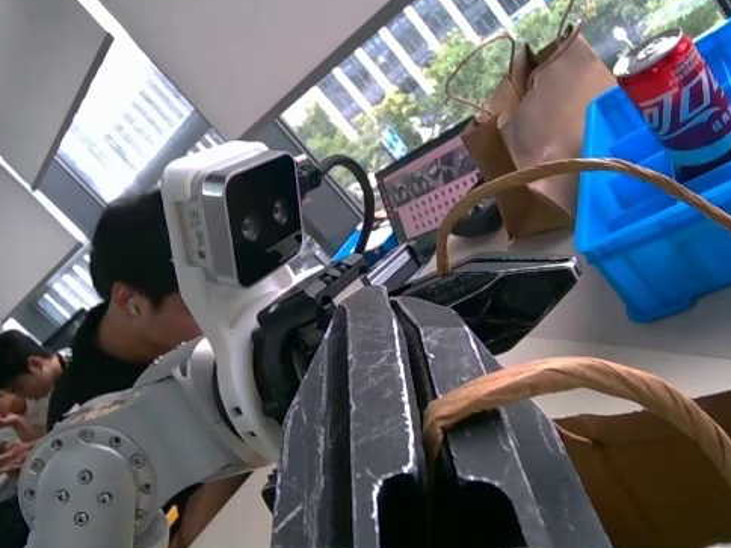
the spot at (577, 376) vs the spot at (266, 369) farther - The spot at (266, 369)
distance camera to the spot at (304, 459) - 0.063 m
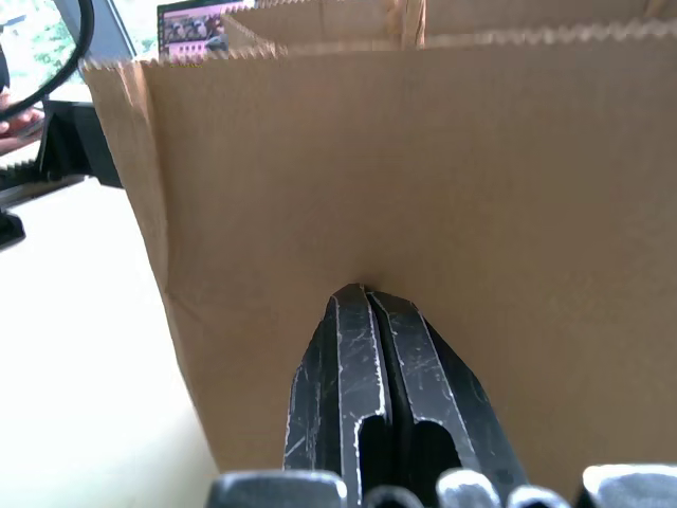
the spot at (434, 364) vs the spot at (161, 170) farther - The spot at (161, 170)
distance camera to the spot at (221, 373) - 0.123 m
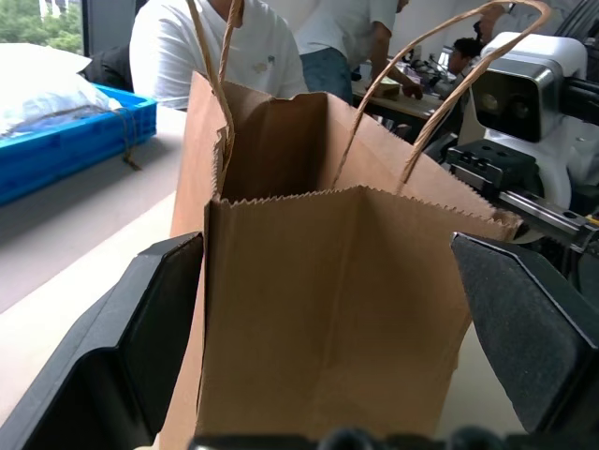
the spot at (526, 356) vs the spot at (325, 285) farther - The spot at (325, 285)
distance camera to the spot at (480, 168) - 0.185 m
